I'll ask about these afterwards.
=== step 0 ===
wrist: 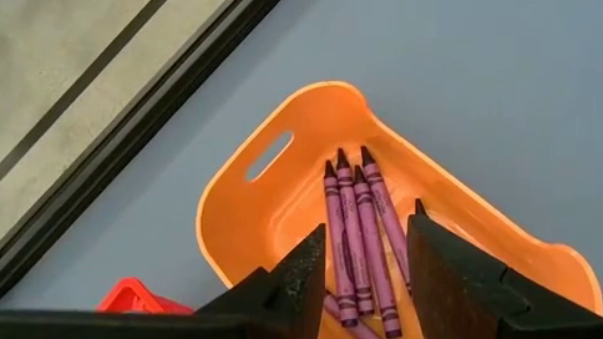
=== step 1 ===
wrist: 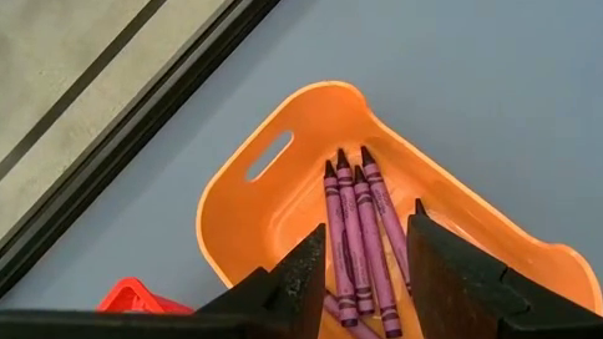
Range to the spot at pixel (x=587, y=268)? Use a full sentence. The distance from the camera to the spot at pixel (x=587, y=268) is 5 inches.
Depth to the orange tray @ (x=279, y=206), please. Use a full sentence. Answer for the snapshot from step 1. The camera is separated from the orange tray @ (x=279, y=206) by 9 inches.
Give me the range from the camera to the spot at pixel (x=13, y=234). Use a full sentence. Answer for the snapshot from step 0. The camera sees the spot at pixel (x=13, y=234) at a depth of 11 inches.
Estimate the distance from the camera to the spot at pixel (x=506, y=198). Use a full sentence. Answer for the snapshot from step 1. From where the picture was taken, the spot at pixel (x=506, y=198) is about 8 inches away.
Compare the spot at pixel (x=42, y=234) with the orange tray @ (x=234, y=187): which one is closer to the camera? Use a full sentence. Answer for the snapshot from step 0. Of the orange tray @ (x=234, y=187) and the spot at pixel (x=42, y=234), the one nearer the lens is the orange tray @ (x=234, y=187).
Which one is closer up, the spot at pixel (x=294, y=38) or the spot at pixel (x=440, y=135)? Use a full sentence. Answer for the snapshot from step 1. The spot at pixel (x=294, y=38) and the spot at pixel (x=440, y=135) differ in depth, and the closer of them is the spot at pixel (x=440, y=135).
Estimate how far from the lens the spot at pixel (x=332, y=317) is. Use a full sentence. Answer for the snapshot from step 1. The spot at pixel (x=332, y=317) lies at roughly 8 inches from the camera.
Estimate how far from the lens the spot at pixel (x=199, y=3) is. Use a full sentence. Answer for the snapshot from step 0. The camera depth at the spot at pixel (x=199, y=3) is 59 inches.
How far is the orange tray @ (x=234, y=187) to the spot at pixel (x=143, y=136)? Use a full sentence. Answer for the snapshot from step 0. Between the orange tray @ (x=234, y=187) and the spot at pixel (x=143, y=136), the distance is 5 inches.
